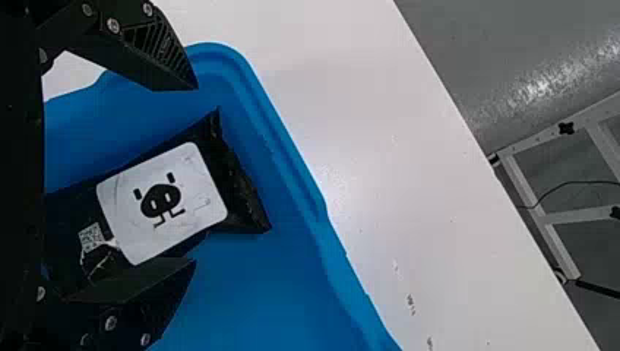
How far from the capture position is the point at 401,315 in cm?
24.9

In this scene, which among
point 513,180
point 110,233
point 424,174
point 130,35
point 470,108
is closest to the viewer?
point 130,35

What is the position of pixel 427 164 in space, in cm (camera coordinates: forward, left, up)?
(28.7, -10.7, 0.9)

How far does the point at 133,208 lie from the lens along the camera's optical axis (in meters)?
0.19

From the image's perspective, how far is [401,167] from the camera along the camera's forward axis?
28.1cm

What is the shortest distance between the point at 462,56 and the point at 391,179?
1.36 m

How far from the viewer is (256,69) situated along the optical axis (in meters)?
0.27

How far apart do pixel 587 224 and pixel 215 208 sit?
63.02 inches

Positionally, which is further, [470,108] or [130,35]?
[470,108]

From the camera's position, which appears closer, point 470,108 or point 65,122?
point 65,122

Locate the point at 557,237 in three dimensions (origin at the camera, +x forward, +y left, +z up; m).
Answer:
(1.126, -0.889, -0.228)

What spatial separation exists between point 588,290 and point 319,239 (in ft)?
4.94

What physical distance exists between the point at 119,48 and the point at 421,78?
266 millimetres

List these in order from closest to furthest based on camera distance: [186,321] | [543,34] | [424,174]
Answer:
1. [186,321]
2. [424,174]
3. [543,34]

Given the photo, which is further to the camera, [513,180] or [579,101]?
[579,101]

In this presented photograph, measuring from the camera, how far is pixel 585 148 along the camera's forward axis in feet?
4.47

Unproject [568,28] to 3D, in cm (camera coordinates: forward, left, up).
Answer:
(156.0, -128.1, 72.7)

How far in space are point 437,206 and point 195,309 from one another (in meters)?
0.21

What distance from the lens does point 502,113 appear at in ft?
4.41

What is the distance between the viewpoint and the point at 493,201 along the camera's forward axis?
293 millimetres

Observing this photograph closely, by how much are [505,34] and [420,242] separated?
5.316 feet

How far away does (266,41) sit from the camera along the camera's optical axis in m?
0.28

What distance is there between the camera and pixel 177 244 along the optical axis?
0.632 feet
